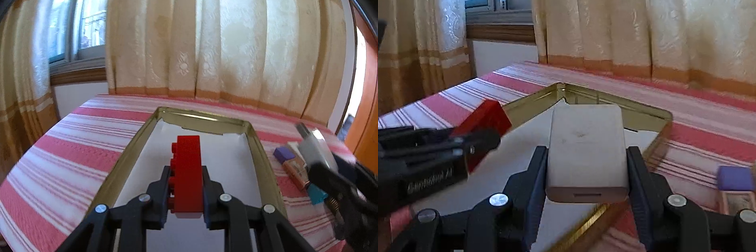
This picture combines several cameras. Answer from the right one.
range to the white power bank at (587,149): 11.0cm
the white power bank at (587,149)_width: 3.5cm
